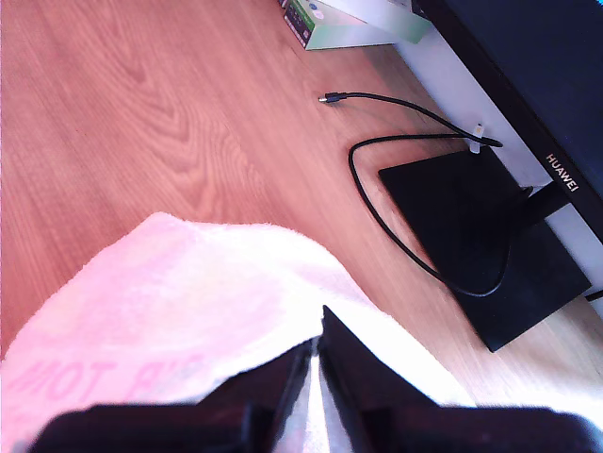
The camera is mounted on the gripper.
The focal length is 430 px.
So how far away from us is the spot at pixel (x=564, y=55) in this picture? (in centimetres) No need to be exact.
29
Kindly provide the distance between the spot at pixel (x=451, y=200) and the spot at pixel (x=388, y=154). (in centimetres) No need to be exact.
7
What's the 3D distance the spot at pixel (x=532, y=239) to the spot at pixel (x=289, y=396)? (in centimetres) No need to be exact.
41
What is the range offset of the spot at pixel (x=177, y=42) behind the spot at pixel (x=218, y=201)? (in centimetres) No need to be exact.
7
